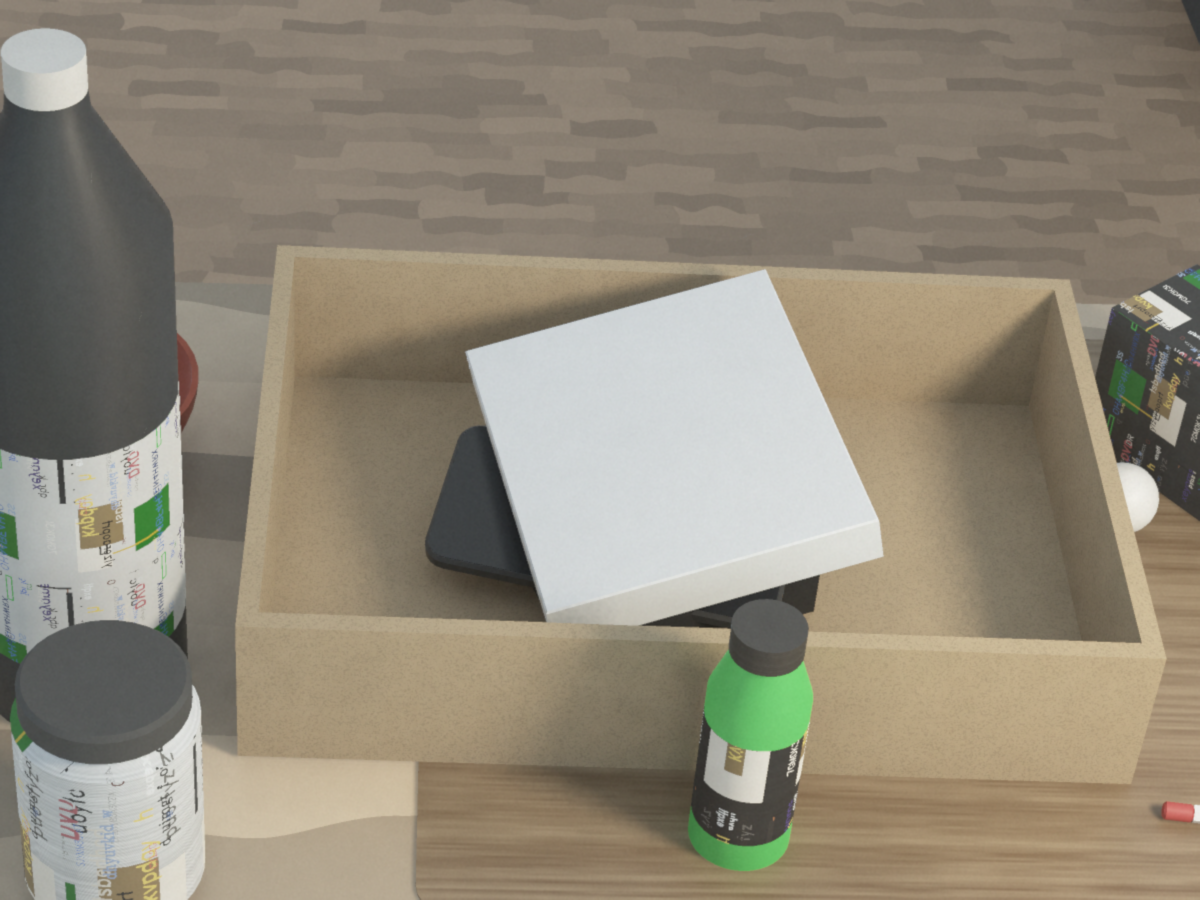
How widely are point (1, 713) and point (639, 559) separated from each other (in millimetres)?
277

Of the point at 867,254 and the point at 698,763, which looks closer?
the point at 698,763

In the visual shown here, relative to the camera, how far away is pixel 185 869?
1.082 meters

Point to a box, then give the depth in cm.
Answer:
(670, 456), 120.8 cm

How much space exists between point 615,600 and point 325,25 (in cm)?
198.8

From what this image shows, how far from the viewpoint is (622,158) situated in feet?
9.482

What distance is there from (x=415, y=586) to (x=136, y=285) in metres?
0.263

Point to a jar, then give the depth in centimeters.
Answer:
[108,765], 102.7 centimeters

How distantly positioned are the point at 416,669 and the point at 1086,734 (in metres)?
0.283

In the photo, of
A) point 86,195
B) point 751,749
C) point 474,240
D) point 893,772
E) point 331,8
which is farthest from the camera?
point 331,8

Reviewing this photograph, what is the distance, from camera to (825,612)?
1.250 metres

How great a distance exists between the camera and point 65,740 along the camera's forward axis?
1017 mm

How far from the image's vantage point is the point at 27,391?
104.2cm

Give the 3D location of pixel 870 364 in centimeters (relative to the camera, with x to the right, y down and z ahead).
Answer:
(13.2, -4.2, 135.6)

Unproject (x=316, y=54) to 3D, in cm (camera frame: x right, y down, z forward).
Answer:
(-30.7, -42.8, 300.1)

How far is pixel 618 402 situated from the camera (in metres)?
1.238

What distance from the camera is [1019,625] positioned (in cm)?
125.3

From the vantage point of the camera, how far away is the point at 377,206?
109.96 inches

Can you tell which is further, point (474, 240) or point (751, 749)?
point (474, 240)
